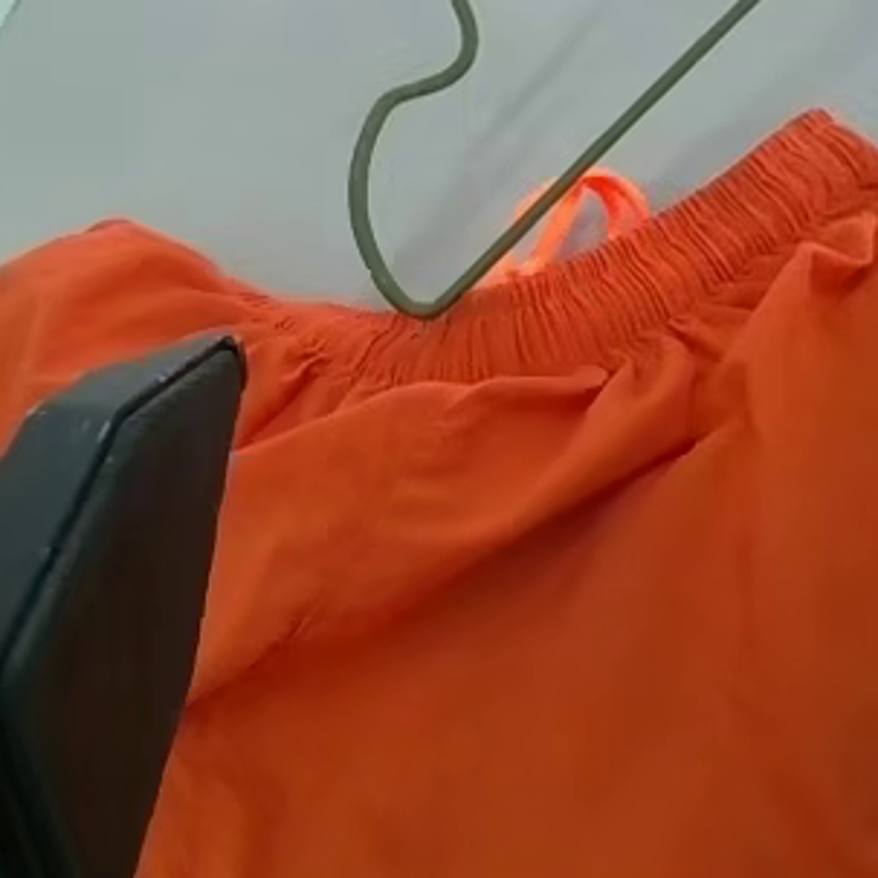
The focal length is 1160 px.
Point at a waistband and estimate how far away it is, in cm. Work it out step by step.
Location: (572, 314)
Edges: (331, 361), (861, 185)
Apparent span = √((861 − 331)² + (361 − 185)²) = 558 px
True span ≈ 14.2 cm
Distance = focal length × true span ÷ apparent span = 1160 × 14.2 ÷ 558 = 29.5 cm
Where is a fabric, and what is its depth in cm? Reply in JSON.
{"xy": [630, 627], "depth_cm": 24.4}
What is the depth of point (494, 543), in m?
0.255
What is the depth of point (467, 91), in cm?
40.3
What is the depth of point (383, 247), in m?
0.361
